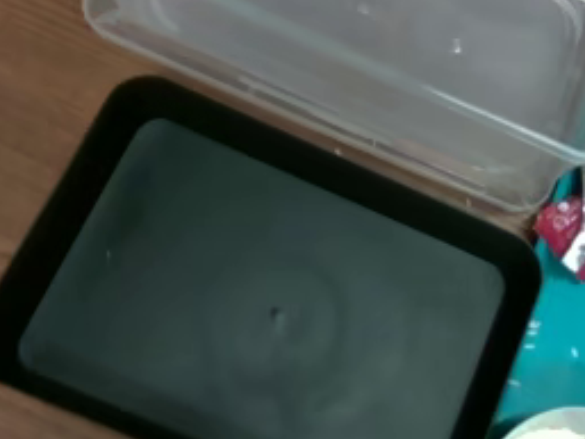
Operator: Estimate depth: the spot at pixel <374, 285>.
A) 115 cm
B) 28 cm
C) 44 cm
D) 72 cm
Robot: C
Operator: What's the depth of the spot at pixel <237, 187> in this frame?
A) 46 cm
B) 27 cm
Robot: A
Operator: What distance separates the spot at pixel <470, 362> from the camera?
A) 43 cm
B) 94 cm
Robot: A
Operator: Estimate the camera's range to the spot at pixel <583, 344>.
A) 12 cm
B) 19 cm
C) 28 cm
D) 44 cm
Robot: D
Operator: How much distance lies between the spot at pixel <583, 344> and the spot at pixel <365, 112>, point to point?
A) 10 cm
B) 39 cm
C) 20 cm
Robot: C
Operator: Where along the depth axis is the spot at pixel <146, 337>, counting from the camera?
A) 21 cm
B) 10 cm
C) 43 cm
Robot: C
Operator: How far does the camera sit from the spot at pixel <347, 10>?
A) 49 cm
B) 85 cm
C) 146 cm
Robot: A
